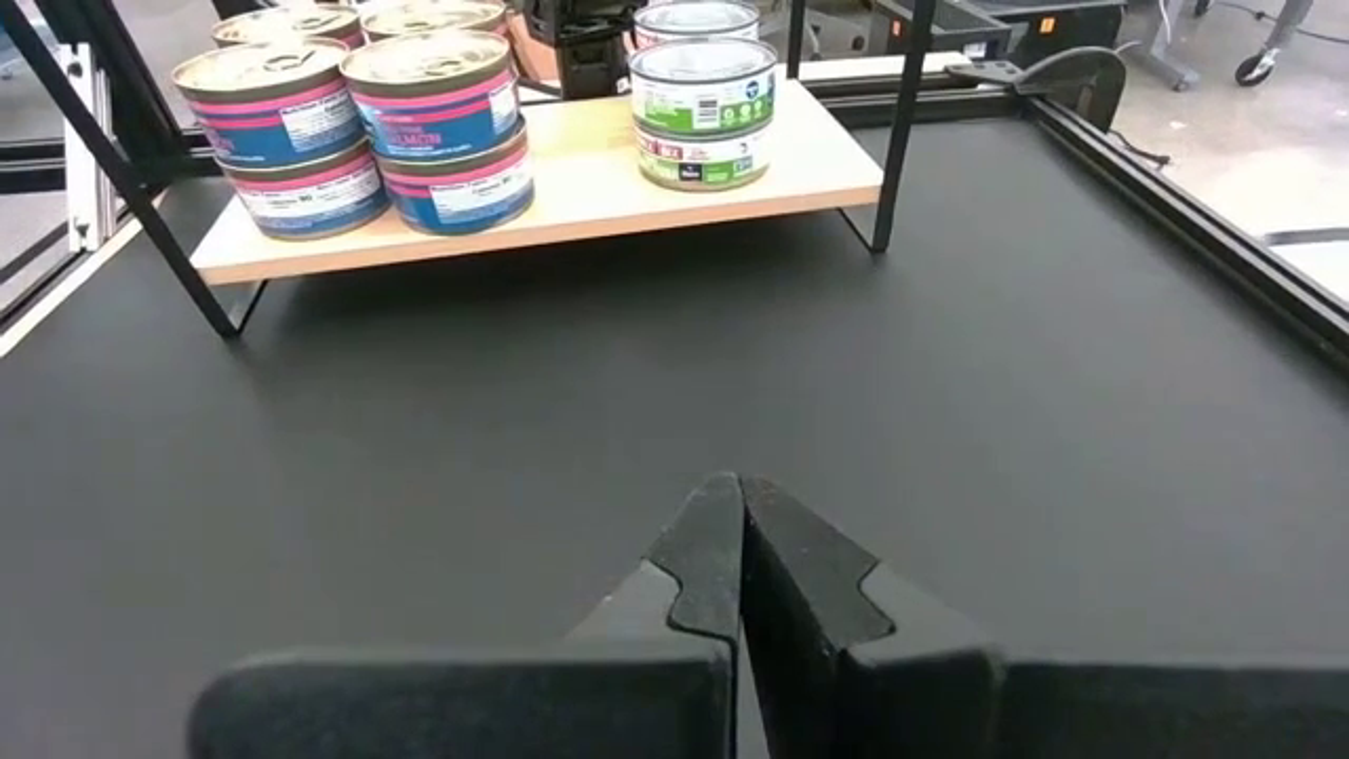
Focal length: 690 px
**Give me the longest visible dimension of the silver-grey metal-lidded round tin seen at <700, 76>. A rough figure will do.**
Roughly 8 centimeters at its longest.

